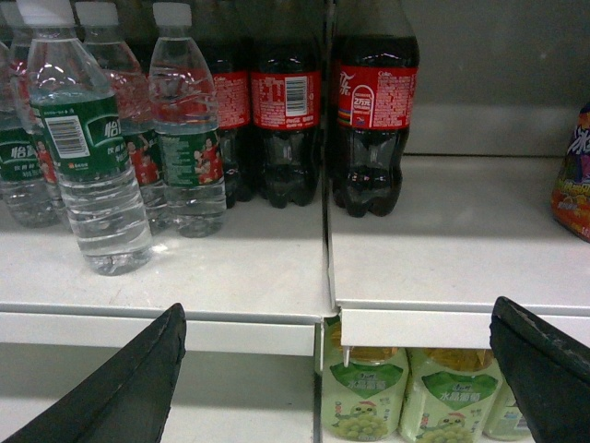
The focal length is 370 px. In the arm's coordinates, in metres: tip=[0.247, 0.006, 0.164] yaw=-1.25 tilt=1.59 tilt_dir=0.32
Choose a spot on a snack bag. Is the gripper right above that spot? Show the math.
Snack bag: pixel (573, 176)
Spot straight below the gripper: below the image
Error right in the image ≈ 0.273 m
Error up in the image ≈ 0.294 m
Image right, in the arm's axes = (cos(yaw), sin(yaw)) = (cos(-1.25), sin(-1.25)) = (0.315, -0.949)
Image up, in the arm's axes = (-sin(yaw), cos(yaw)) = (0.949, 0.315)
Move = error right × image right + error up × image up = 0.273 × (0.315, -0.949) + 0.294 × (0.949, 0.315) = (0.365, -0.166) m
New position = tip + move = (0.247, 0.006) + (0.365, -0.166) = (0.612, -0.160) m
Length of the move = √(0.365² + (-0.166)²) = 0.401 m
Lined up (within 0.02 m)? 0.401 ≥ 0.02, so no
